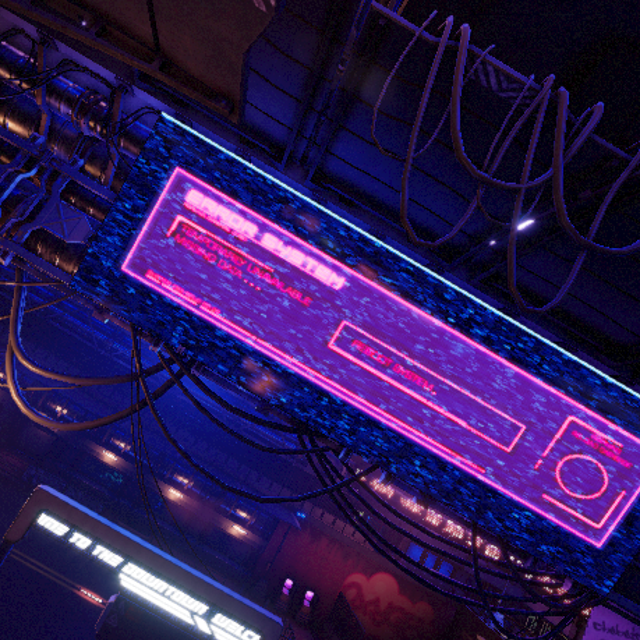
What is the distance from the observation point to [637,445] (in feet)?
35.4

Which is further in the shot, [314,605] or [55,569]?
[314,605]

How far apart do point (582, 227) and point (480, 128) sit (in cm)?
259

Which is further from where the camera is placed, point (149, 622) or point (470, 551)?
point (470, 551)

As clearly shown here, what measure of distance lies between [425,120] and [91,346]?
27998 millimetres

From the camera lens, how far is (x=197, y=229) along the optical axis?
9.46 metres

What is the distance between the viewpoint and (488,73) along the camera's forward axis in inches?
234

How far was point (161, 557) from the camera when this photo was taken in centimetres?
824

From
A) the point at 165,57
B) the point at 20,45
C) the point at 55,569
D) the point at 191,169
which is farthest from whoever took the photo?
the point at 55,569

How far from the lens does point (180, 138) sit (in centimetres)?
918

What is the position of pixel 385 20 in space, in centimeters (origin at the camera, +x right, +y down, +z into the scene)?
(84, -396, 585)

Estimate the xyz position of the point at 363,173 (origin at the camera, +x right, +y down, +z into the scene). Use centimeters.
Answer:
(85, -303, 921)

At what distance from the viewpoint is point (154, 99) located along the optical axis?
934 cm

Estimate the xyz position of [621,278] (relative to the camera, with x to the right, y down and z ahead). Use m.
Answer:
(5.39, -0.79, 8.65)

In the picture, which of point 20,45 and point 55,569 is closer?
point 20,45

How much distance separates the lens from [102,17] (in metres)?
3.58

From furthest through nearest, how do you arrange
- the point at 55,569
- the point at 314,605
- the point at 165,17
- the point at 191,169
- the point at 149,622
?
the point at 314,605, the point at 55,569, the point at 191,169, the point at 149,622, the point at 165,17

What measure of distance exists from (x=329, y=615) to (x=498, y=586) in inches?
503

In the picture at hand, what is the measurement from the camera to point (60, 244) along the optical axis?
9.98m

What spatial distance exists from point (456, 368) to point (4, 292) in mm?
31192

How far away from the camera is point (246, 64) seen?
326 cm

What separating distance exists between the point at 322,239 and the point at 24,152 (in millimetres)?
7262

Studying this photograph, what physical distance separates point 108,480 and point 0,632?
15826mm
